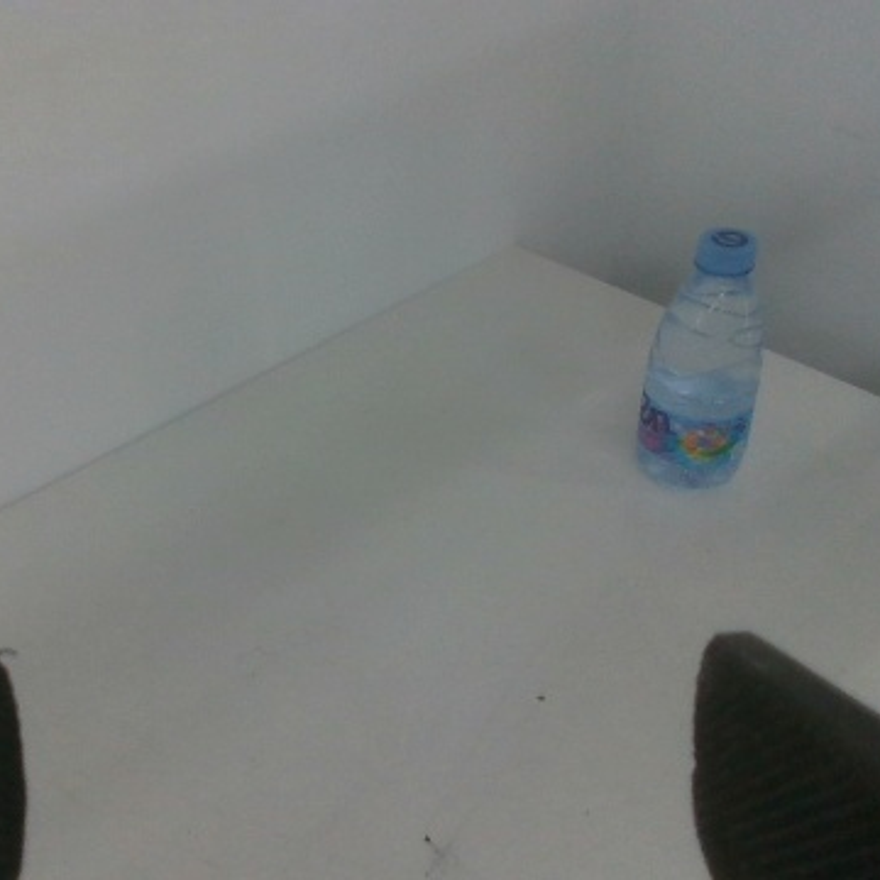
gripper aperture needed for the bottle at (700, 367)? Use m. Digits only. -> 0.064
